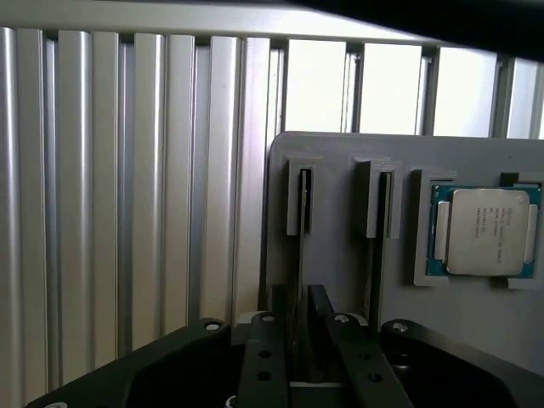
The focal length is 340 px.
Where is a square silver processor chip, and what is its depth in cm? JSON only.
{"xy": [488, 217], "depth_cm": 16.0}
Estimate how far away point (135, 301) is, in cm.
18.5
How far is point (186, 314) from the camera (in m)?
0.18
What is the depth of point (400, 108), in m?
0.18
